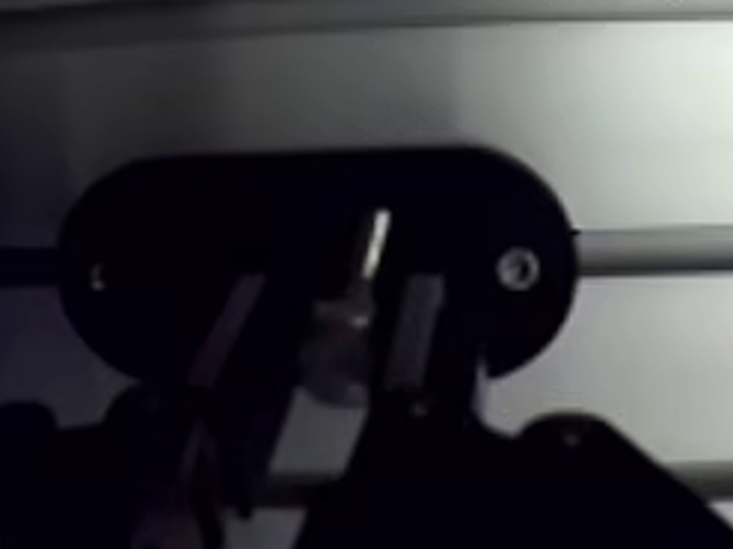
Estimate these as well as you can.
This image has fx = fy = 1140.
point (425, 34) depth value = 21.4 centimetres
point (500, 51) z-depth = 21.2 centimetres
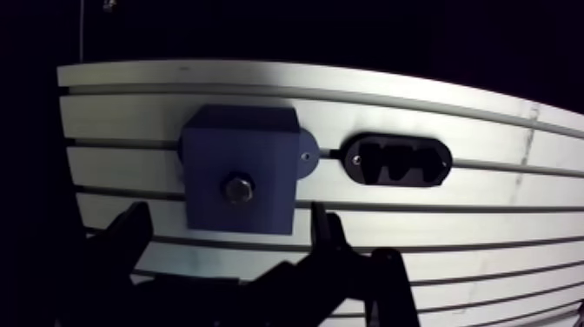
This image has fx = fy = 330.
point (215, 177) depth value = 21.2 centimetres
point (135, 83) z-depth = 25.6 centimetres
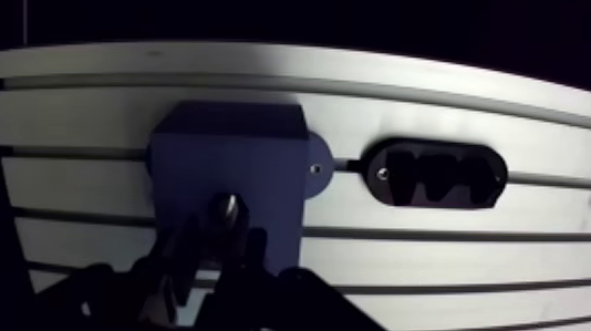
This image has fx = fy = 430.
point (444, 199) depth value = 24.4 centimetres
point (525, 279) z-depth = 31.8 centimetres
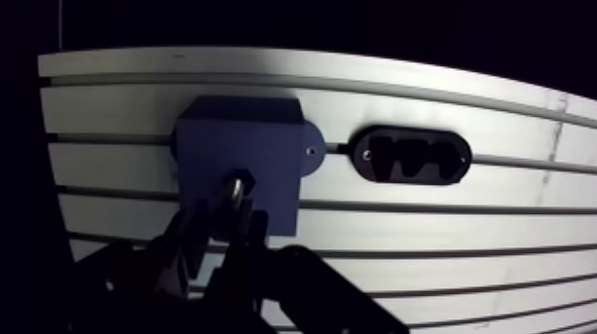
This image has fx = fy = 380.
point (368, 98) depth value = 27.7 centimetres
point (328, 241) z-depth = 32.5 centimetres
